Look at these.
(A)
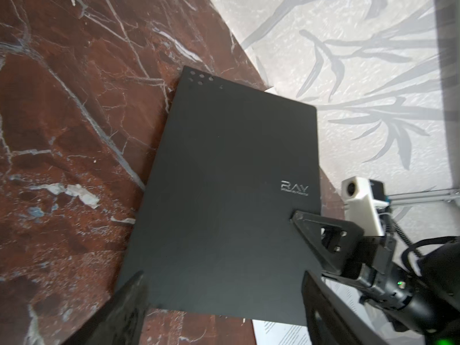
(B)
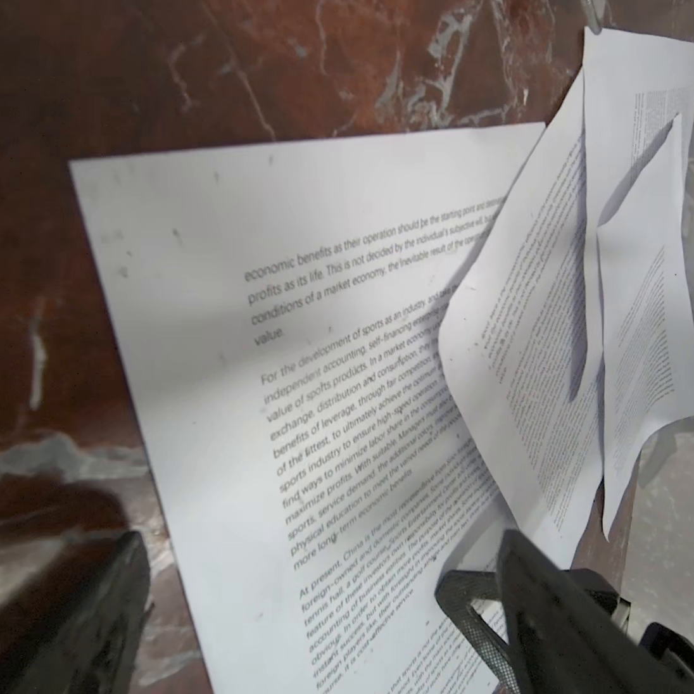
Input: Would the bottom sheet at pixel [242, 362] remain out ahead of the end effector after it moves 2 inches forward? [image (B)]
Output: no
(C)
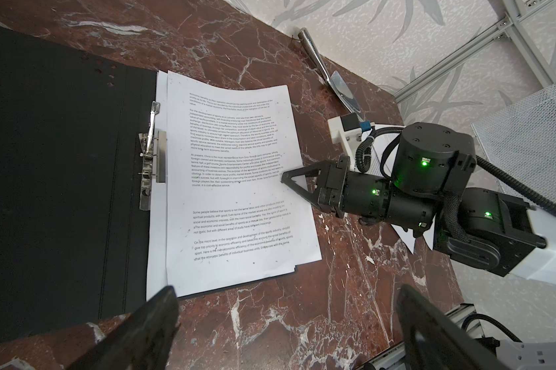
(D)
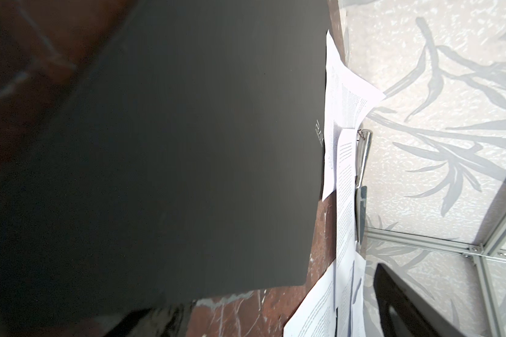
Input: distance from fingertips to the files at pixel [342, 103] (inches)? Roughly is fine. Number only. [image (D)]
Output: 13
